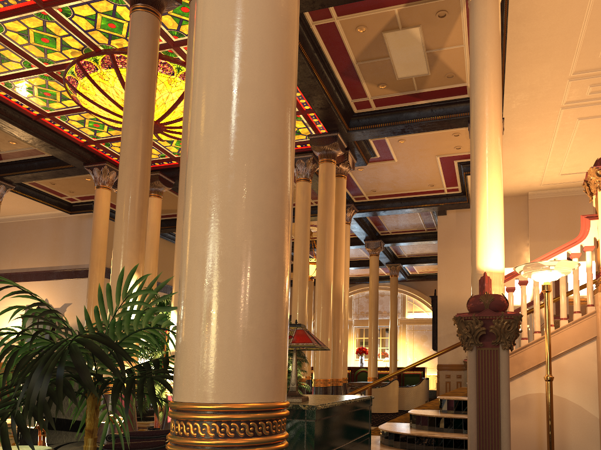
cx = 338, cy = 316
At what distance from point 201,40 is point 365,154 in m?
10.5

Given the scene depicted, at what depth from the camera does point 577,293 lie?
528cm

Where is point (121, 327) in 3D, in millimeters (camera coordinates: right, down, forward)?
(-783, 43, 1822)

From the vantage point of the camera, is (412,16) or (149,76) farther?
(412,16)

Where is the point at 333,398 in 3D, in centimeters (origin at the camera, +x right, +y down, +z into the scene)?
(-4, 51, 312)

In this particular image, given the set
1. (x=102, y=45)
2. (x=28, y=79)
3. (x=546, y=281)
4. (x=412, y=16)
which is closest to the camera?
(x=546, y=281)

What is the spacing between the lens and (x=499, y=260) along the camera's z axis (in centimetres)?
545

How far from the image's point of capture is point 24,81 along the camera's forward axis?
29.9 feet

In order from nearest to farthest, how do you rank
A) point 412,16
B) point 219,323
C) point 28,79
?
point 219,323
point 412,16
point 28,79

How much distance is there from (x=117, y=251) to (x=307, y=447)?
4.34 m

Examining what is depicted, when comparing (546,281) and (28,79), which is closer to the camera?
(546,281)

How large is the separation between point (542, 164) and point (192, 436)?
43.6 ft

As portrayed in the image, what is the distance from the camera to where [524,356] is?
5.33 meters

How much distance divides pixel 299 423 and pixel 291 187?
4.04 ft

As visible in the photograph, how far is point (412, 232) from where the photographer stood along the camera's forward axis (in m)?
18.6

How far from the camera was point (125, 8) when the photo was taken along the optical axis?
7281 mm

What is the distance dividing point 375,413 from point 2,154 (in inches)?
441

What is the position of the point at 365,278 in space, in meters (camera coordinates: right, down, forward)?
(1.31, -2.00, 27.02)

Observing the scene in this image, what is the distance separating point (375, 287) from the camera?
18.5 m

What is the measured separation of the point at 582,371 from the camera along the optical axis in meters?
5.19

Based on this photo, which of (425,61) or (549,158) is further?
(549,158)

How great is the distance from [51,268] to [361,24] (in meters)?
13.6

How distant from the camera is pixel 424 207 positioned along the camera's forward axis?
1495 centimetres
